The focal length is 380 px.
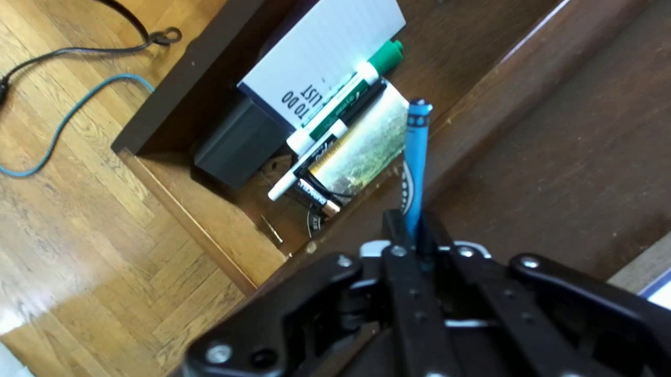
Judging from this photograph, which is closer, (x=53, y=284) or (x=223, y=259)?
(x=223, y=259)

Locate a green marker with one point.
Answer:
(341, 99)

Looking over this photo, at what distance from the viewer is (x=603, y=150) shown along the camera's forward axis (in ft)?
0.674

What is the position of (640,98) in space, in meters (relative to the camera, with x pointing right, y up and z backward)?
(0.156, 0.047, -0.199)

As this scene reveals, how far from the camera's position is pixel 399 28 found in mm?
303

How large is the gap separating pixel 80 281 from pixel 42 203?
239 mm

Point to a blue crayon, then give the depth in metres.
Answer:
(416, 152), 0.148 metres

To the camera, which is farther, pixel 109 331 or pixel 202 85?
pixel 109 331

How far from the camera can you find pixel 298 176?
325 mm

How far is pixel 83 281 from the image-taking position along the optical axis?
42.49 inches

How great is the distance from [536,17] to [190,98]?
10.59 inches

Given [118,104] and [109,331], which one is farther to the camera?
[109,331]

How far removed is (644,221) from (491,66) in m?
0.122

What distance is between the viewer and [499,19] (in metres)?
0.299

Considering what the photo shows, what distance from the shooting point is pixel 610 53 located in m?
0.197

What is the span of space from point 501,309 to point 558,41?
0.478 ft

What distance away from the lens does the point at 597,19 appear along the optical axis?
0.179 meters

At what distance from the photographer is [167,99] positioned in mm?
281

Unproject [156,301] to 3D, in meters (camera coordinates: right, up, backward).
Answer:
(-0.495, -0.304, -1.048)

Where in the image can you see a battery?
(314, 195)
